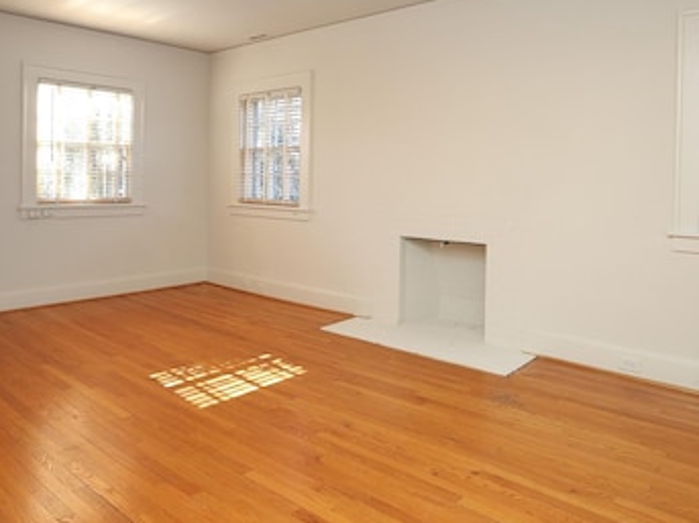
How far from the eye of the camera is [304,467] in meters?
2.73

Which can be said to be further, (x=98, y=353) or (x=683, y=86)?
(x=98, y=353)

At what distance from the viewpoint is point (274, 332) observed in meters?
4.92

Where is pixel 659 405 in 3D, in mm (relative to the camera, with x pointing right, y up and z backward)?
(1848, -840, -3496)

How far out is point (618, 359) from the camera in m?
3.98

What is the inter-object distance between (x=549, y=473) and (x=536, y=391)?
1.01 metres

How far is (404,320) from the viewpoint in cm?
525

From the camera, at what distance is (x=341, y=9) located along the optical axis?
15.9 ft

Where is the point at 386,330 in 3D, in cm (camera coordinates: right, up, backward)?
(32, -58, -498)

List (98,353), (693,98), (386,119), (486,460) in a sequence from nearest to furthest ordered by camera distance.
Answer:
1. (486,460)
2. (693,98)
3. (98,353)
4. (386,119)

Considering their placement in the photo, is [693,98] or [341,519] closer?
[341,519]

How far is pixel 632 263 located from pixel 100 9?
4.93 meters

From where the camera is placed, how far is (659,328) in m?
3.81

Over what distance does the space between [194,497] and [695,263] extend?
3232 mm

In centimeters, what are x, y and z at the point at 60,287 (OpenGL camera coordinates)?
(-298, -24, -575)

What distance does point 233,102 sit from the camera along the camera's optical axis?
6.43 m

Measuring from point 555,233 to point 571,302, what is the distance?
0.51m

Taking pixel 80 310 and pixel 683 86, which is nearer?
pixel 683 86

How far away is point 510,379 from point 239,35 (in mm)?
4383

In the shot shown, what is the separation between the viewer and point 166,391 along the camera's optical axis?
3.57m

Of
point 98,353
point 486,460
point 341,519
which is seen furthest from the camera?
point 98,353

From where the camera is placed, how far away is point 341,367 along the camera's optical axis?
4101mm

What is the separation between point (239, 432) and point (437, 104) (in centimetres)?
308
